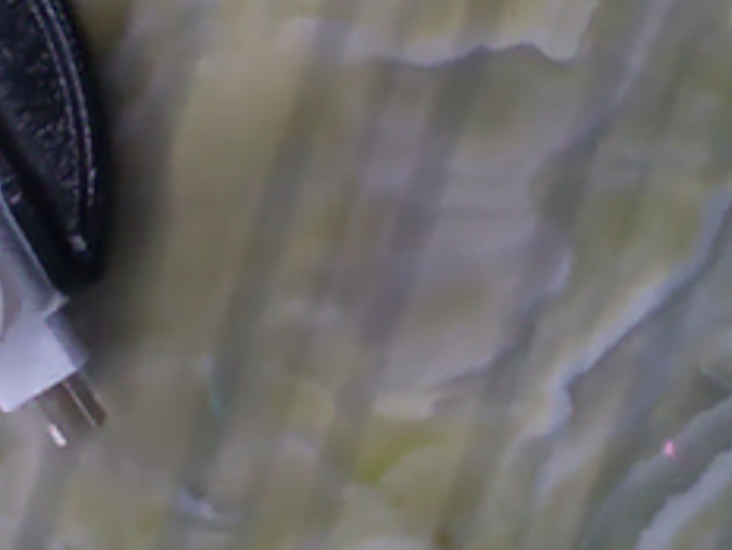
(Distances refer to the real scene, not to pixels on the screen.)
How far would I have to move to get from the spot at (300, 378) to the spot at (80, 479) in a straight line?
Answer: Straight line: 0.072 m.
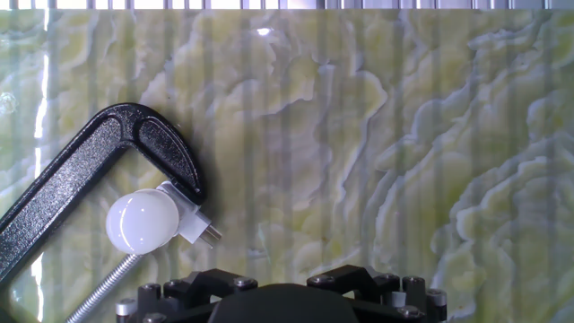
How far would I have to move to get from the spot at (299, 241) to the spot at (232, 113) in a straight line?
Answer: Straight line: 0.150 m.
